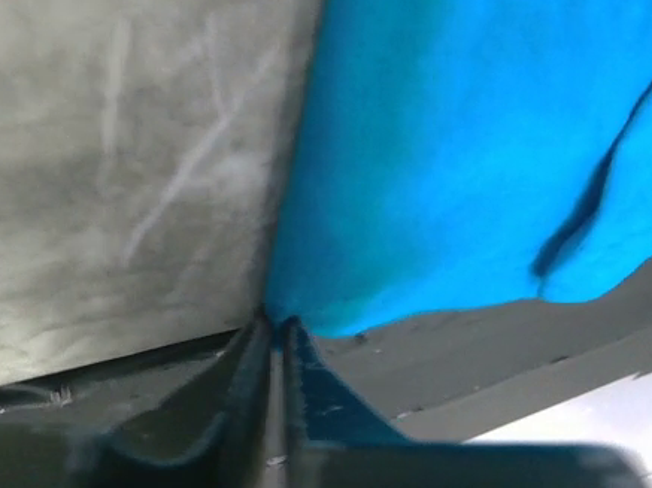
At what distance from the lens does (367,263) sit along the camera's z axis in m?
0.14

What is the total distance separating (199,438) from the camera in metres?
0.07

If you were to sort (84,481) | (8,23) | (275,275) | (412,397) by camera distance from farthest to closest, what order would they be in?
(412,397)
(275,275)
(8,23)
(84,481)

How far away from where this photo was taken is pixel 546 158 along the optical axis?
14.2 centimetres

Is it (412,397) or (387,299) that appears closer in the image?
(387,299)

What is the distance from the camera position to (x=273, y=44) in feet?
0.32

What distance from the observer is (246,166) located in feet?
0.37

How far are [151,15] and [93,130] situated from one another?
21 mm

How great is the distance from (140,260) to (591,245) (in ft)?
0.41

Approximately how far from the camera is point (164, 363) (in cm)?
14.2

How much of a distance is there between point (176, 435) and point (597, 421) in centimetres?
35.8

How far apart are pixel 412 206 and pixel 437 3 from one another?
0.04m

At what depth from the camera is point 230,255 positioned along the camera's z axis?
12.7 centimetres

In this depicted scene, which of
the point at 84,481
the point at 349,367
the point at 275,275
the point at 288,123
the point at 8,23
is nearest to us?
the point at 84,481

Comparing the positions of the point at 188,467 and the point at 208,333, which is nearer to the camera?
the point at 188,467

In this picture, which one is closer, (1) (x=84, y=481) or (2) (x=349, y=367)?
(1) (x=84, y=481)

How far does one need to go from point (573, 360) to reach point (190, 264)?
0.20 metres

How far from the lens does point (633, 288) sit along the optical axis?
9.34 inches

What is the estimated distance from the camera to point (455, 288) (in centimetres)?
16.5

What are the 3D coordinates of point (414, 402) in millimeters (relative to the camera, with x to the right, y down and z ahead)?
(32, 59, 216)

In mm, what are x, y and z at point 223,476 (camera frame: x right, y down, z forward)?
(-10, 23, 57)

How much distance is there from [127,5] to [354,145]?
4.8cm

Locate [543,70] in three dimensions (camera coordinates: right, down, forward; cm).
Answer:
(4.5, -3.6, 12.4)
